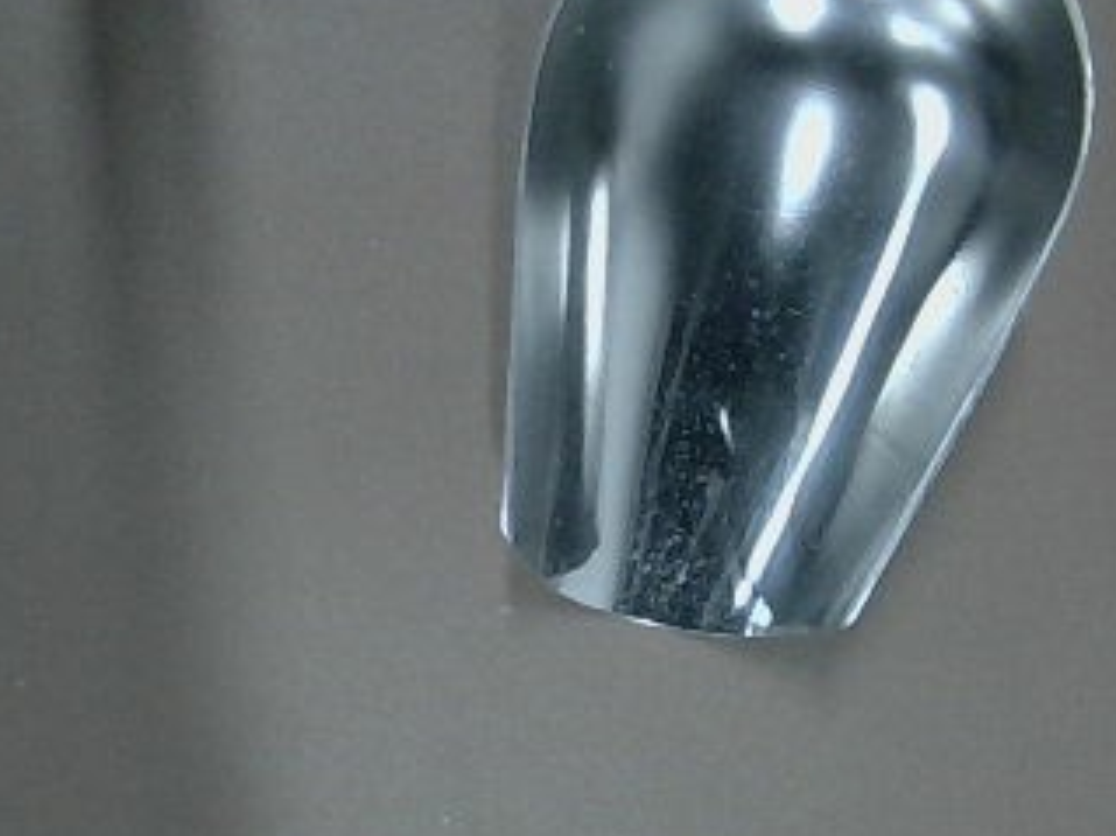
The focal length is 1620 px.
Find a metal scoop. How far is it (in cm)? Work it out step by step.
Pixel: (788, 358)
Edge pixels: (529, 106), (1071, 196)
Span in the image = √((1071 - 529)² + (196 - 106)²) = 549 px
True span ≈ 10.0 cm
Distance = focal length · true span / span in the image = 1620 · 10.0 / 549 = 29.5 cm
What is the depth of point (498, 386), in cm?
32.2
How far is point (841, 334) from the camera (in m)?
0.298
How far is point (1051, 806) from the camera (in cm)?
33.0
